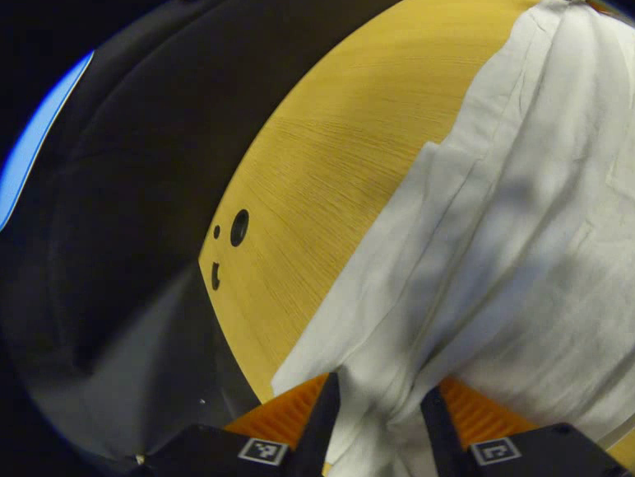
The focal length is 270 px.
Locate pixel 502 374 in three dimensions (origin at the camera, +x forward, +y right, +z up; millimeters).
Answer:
(85, 84, -72)

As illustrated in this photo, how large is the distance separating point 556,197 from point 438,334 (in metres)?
0.10

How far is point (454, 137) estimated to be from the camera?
0.15 m

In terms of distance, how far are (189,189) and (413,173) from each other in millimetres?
363

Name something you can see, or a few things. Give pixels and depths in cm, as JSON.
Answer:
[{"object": "table", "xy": [332, 145], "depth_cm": 27.2}]

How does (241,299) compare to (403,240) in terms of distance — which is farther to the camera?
(241,299)

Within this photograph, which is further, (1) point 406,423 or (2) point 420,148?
(2) point 420,148

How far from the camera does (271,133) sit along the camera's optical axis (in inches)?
15.87

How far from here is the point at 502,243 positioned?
4.14 inches

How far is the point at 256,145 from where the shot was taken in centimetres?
43.0

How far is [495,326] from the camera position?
0.319ft

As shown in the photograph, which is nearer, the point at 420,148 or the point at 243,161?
the point at 420,148

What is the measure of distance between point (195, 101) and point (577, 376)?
484 mm

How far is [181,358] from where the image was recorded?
0.39 m

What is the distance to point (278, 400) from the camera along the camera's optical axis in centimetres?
9.9

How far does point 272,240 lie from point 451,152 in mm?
218

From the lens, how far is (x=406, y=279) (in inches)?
5.71

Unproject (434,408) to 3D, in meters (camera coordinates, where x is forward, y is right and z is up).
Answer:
(0.079, 0.044, -0.080)
